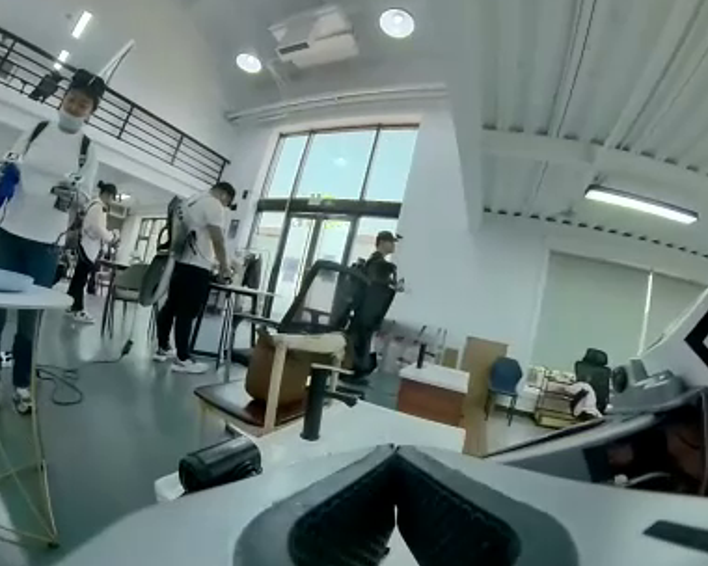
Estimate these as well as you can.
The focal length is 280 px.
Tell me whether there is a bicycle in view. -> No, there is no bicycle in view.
Check whether point (207, 142) lies at a greater depth than point (509, 142). (yes/no) -> Yes
what depth is point (384, 360) at
Tell me briefly. -> That's 3.98 metres.
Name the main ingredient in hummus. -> Chickpeas
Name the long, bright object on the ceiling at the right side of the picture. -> It is a fluorescent-style ceiling light.
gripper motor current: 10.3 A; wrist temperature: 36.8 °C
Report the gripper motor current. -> 10.3 A
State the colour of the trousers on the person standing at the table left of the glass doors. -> Black
Can you tell how far the spot @ (222, 462) is from the camera? Tell me briefly. -> Its depth is about 0.36 metres.
